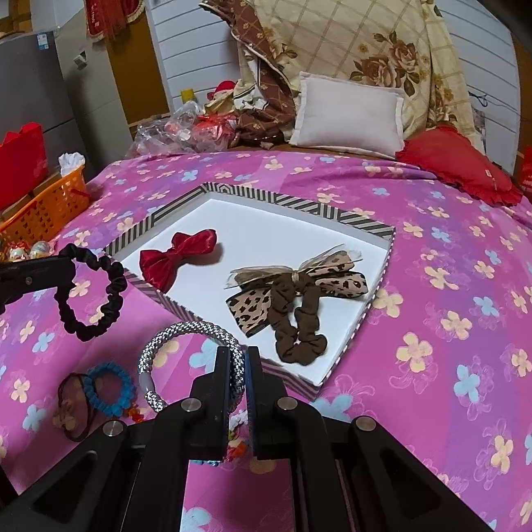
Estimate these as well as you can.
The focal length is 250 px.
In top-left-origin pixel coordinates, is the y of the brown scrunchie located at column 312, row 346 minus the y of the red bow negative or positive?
Positive.

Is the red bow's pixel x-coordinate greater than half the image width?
No.

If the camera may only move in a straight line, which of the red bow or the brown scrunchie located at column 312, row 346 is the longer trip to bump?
The red bow.

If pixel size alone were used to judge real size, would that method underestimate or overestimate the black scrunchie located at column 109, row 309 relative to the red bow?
Overestimate.

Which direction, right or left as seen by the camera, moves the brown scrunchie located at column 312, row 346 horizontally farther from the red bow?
Right.

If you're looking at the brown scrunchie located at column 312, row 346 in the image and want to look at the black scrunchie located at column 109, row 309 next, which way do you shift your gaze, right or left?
Left.

